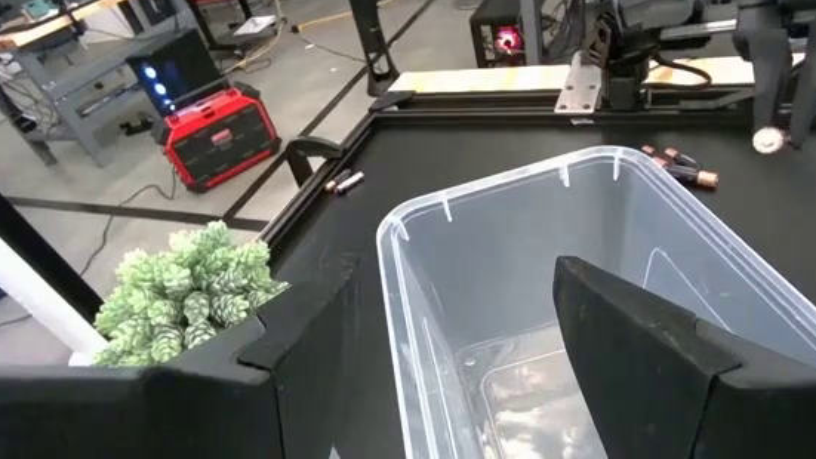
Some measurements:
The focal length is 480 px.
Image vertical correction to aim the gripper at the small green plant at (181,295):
Down.
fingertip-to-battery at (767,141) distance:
31.4 cm.
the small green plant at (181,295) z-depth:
36.2 cm.
